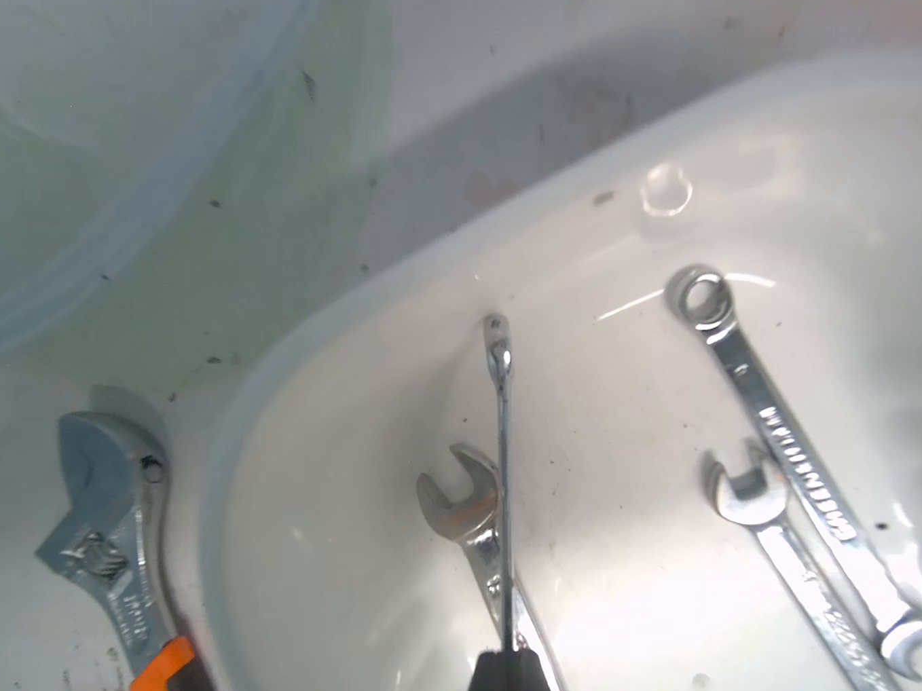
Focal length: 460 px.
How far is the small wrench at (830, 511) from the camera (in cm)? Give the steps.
Real span ≈ 11.7 cm
Opposite edges: (682, 271), (915, 648)
Apparent span = √((915 − 682)² + (648 − 271)²) = 443 px
Depth = focal length × real span ÷ apparent span = 460 × 11.7 ÷ 443 = 12.1 cm
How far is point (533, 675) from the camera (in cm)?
8.2
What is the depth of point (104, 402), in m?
0.164
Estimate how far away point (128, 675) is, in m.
0.177
